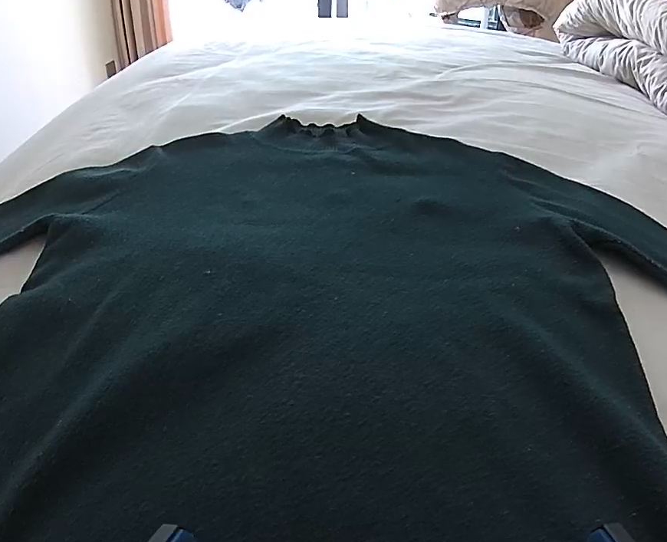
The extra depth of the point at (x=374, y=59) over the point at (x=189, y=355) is 23.4 inches.
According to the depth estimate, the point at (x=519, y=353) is 10.2 inches from the camera.
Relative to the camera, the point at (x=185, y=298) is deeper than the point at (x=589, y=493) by 4.6 inches.
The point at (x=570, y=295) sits 11.7 inches from the camera.
